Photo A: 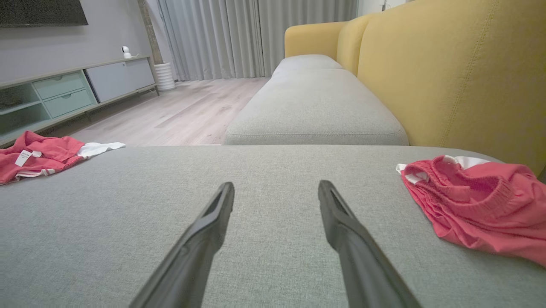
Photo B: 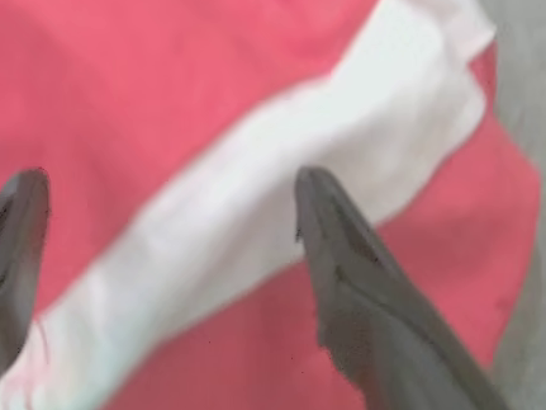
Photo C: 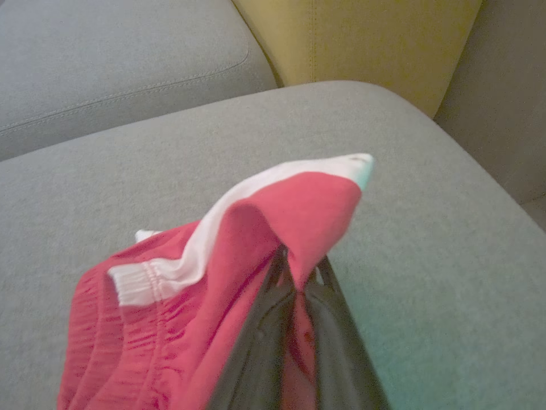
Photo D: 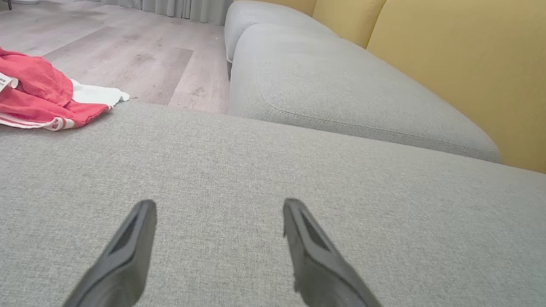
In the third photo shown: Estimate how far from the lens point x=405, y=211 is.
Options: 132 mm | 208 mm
208 mm
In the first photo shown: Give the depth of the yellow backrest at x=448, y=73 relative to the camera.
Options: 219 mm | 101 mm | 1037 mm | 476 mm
476 mm
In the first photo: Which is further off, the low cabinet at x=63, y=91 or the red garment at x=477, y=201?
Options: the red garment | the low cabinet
the low cabinet
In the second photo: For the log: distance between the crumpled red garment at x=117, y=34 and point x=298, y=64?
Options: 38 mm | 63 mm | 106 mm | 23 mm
38 mm
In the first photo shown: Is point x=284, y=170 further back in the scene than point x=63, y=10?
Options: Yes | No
No
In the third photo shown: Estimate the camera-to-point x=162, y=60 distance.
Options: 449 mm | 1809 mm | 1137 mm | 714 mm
449 mm
